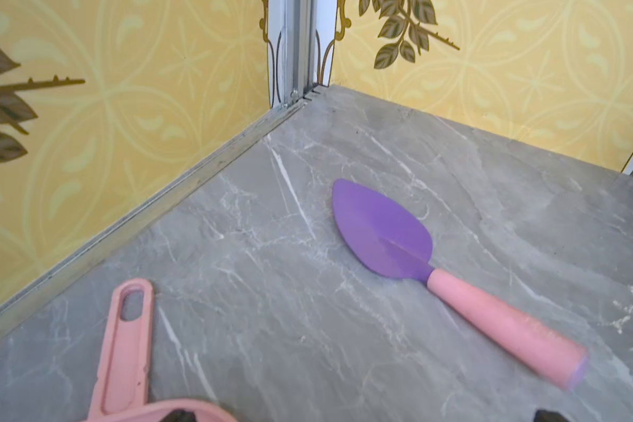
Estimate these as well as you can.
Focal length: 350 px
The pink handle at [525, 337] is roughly 2.3 cm across.
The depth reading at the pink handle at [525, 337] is 20.5 cm.
